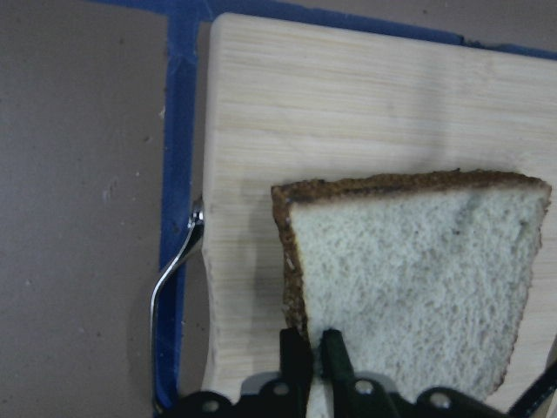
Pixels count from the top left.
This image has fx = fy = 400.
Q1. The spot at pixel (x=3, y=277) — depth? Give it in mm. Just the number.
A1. 142

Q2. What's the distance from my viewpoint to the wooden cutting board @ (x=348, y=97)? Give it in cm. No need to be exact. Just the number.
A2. 14

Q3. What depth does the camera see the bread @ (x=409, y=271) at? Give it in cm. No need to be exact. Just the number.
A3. 16

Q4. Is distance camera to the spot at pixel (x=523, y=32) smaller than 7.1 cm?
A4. Nope.

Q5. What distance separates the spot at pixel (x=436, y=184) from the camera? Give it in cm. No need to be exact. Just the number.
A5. 15

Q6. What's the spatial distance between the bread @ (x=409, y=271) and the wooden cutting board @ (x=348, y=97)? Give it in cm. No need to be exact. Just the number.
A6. 7

